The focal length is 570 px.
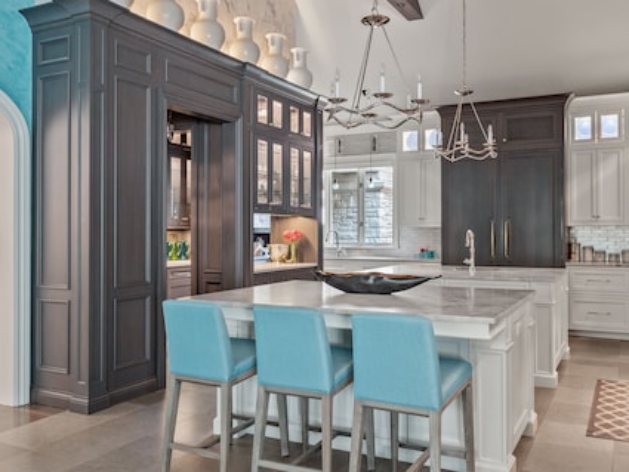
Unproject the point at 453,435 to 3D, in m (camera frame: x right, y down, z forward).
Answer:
(0.74, 1.05, 2.95)

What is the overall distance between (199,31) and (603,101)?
15.9ft

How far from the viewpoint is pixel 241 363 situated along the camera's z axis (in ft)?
9.79

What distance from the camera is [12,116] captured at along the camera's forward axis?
4357mm

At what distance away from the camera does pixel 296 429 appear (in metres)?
3.49

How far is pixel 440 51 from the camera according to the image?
7.28m

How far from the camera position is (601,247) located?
7.11 meters

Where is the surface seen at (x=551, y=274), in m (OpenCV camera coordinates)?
(2.09, 0.34, 4.84)

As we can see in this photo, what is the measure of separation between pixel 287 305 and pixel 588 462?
1898mm

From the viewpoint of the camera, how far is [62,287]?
4.35 meters

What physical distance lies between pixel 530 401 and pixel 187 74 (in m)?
3.80

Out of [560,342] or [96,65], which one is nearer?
[96,65]

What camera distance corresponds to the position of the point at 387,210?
8574 mm

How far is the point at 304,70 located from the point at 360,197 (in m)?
2.69

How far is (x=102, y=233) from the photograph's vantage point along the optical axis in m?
4.30

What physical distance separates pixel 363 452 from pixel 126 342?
2.17 meters

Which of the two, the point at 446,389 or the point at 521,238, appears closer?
the point at 446,389

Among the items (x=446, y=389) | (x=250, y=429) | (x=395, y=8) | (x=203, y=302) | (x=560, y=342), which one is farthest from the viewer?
(x=395, y=8)

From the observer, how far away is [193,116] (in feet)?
18.3

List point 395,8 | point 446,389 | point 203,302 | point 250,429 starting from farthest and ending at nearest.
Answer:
point 395,8
point 250,429
point 203,302
point 446,389

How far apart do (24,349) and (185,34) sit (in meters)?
3.08

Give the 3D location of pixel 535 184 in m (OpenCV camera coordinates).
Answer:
(2.78, -0.65, 6.90)

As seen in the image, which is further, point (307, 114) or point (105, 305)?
point (307, 114)
